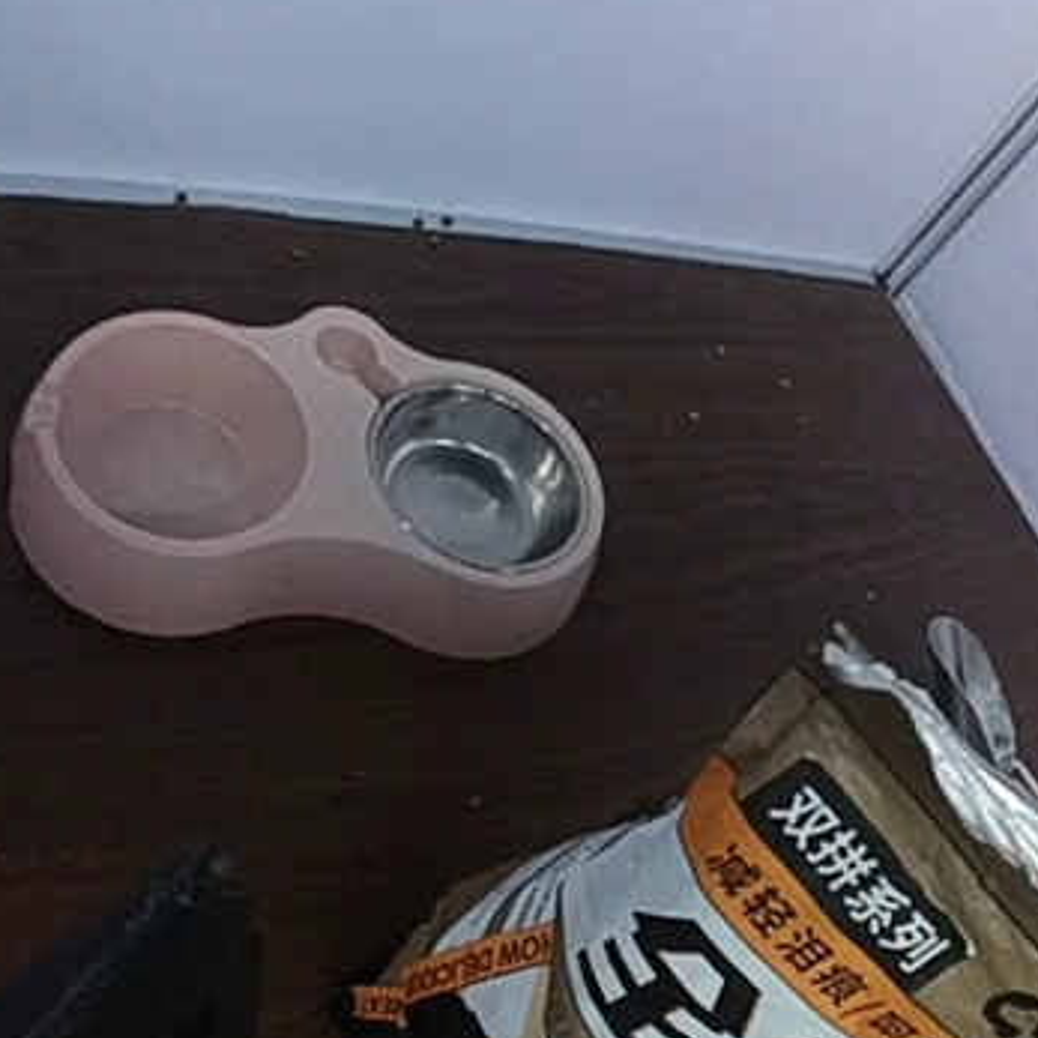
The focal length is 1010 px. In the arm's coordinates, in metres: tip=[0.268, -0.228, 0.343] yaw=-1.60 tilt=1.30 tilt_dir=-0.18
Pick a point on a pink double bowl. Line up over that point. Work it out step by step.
Pink double bowl: pixel (213, 477)
Going straight down, the gripper lands: below the image
Error right in the image ≈ -0.076 m
Error up in the image ≈ 0.284 m
Image right, in the arm's axes = (cos(yaw), sin(yaw)) = (cos(-1.60), sin(-1.60)) = (-0.029, -1.000)
Image up, in the arm's axes = (-sin(yaw), cos(yaw)) = (1.000, -0.029)
Move = error right × image right + error up × image up = -0.076 × (-0.029, -1.000) + 0.284 × (1.000, -0.029) = (0.286, 0.068) m
Target = tip + move = (0.268, -0.228) + (0.286, 0.068) = (0.554, -0.160) m
Length of the move = √(0.286² + 0.068²) = 0.294 m
Lined up to begin with (within 0.02 m)? 0.294 ≥ 0.02, so no
